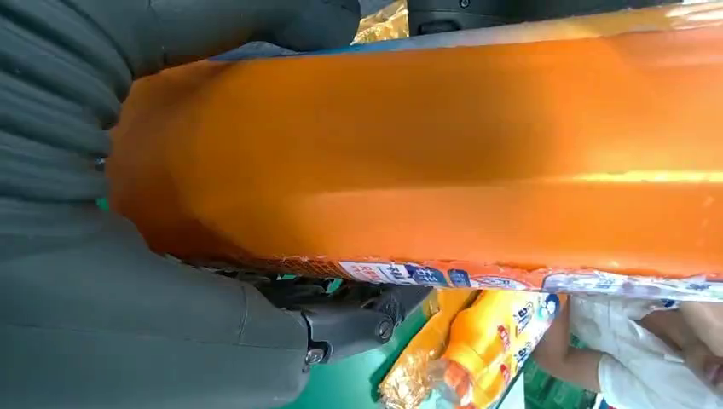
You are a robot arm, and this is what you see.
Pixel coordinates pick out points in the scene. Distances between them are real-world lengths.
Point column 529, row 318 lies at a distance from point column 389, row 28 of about 16 inches.
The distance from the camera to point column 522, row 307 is 19 inches.
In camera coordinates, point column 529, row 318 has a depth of 20 inches.
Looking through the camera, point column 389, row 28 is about 12 inches away.
